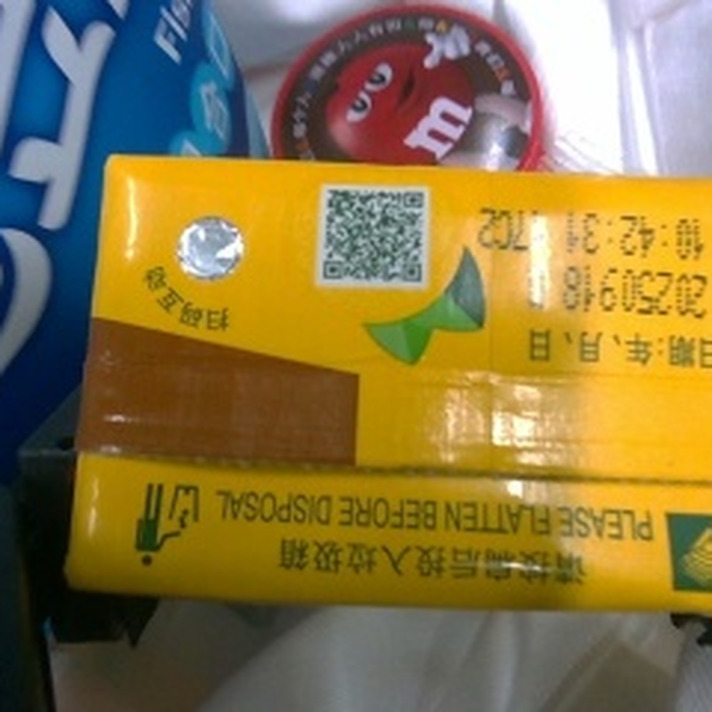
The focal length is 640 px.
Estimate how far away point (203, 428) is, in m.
0.069
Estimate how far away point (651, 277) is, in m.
0.070
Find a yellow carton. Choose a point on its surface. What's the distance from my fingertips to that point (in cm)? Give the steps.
Where the fingertips would meet: at (393, 393), depth ≈ 11.2 cm
Yellow carton: at (443, 384), depth ≈ 6.8 cm
Ahead = object depth − fingertip depth = 6.8 − 11.2 = -4.4 cm
Right of the fingertips ≈ 0.1 cm
Down from the fingertips ≈ -0.4 cm
Total distance = √(ahead² + right² + down²) = √((-4.4)² + 0.1² + (-0.4)²) = 4.4 cm
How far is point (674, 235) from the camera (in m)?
0.071
